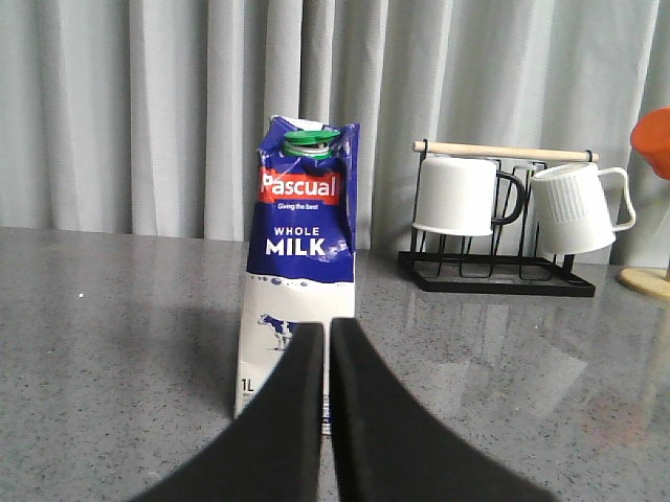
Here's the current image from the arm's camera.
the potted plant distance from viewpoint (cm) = Not in view.
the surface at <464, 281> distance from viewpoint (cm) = 65.2
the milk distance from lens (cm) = 30.9
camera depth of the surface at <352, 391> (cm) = 8.4
